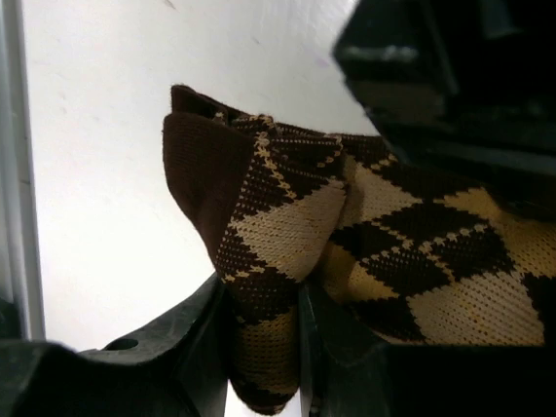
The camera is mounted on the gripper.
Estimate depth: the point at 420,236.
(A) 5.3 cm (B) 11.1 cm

B

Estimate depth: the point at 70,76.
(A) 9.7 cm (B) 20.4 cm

B

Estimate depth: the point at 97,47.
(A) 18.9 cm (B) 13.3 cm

A

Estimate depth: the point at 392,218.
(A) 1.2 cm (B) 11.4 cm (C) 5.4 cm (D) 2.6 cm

B

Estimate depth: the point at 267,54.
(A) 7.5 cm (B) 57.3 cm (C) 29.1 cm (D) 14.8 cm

D

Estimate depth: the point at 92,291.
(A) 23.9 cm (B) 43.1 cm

A

